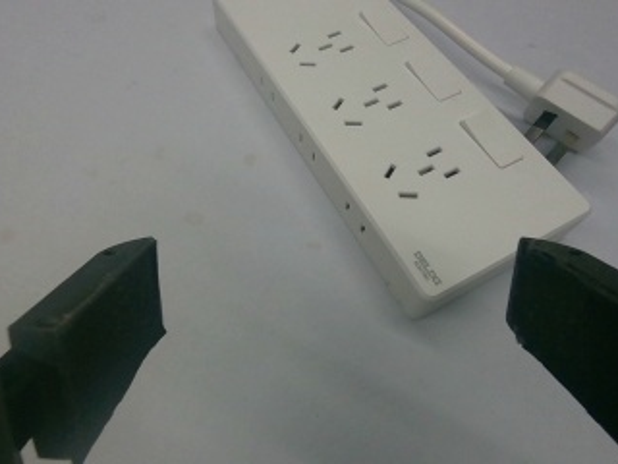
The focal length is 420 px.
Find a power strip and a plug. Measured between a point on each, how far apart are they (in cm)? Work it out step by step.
Power strip: at (439, 182), depth ≈ 17.8 cm
Plug: at (576, 111), depth ≈ 18.8 cm
Offset across the image ≈ 7.4 cm
Depth offset = 18.8 − 17.8 = 1.0 cm
Total distance = √(offset across the image² + depth offset²) = √(7.4² + 1.0²) = 7.5 cm
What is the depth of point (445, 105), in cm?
19.7
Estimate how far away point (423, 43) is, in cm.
21.7
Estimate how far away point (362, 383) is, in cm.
16.5
